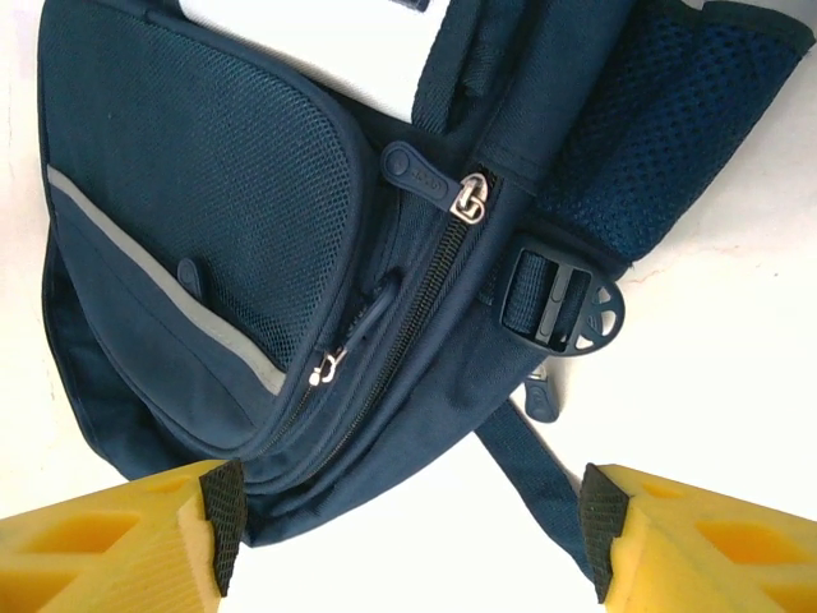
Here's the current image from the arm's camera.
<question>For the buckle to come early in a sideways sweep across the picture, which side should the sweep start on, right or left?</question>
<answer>right</answer>
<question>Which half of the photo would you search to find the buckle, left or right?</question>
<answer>right</answer>
